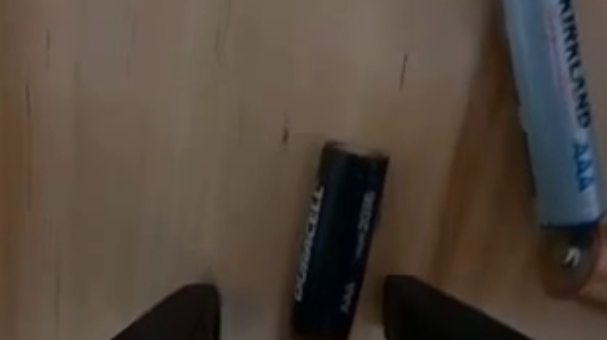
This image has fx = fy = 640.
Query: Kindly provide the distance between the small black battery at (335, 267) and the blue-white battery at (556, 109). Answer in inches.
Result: 1.6
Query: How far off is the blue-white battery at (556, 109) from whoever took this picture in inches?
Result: 3.8
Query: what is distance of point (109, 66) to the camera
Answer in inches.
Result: 3.7
